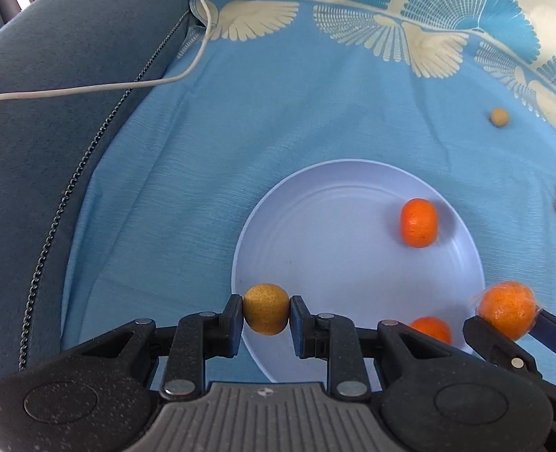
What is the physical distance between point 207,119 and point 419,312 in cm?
26.4

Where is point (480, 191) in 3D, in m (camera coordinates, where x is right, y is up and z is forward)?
(0.216, 0.037, 0.257)

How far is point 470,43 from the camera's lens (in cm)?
33.6

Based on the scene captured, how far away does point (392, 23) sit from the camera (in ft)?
1.20

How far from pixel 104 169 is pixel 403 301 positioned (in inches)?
11.31

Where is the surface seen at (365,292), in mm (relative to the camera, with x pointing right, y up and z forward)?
(66, -49, 209)

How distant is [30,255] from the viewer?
6.41 inches

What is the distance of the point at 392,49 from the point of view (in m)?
0.34

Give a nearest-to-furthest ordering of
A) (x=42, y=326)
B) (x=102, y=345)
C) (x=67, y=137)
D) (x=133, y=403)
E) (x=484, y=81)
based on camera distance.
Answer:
1. (x=133, y=403)
2. (x=102, y=345)
3. (x=42, y=326)
4. (x=67, y=137)
5. (x=484, y=81)

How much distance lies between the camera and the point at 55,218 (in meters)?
0.19

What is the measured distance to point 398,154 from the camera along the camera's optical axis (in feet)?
0.89

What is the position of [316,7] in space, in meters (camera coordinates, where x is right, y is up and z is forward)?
(0.068, 0.362, 0.385)

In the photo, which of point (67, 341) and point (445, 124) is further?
point (445, 124)

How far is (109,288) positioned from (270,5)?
1.528 ft

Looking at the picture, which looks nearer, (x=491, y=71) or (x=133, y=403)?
(x=133, y=403)

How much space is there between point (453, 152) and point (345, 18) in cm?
27.9

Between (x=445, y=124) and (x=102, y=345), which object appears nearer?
(x=102, y=345)

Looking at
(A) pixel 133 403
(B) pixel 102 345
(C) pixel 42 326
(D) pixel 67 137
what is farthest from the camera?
(D) pixel 67 137

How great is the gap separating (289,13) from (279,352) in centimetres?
46.9

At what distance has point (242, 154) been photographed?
0.26 metres

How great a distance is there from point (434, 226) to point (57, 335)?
1.046 feet

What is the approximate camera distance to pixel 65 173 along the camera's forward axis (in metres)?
0.20

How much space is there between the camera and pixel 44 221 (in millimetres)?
177
